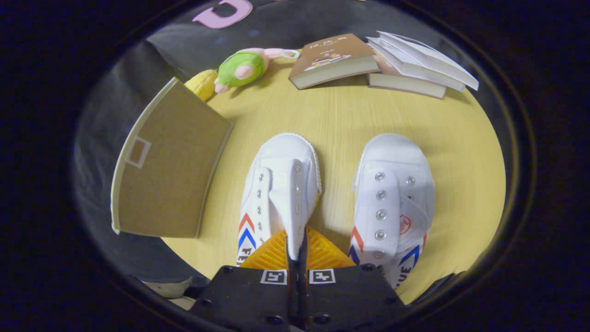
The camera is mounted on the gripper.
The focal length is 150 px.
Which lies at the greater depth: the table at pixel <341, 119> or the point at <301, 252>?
the table at pixel <341, 119>
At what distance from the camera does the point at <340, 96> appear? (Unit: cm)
roughly 22.8 cm
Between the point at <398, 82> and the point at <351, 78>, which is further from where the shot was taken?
the point at <351, 78>
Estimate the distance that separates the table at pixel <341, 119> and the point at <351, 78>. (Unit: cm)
roughly 12.6 cm
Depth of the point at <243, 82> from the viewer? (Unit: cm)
roughly 30.0 cm
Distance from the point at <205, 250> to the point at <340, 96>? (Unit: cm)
roughly 41.5 cm
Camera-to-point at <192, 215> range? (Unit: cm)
roughly 21.3 cm
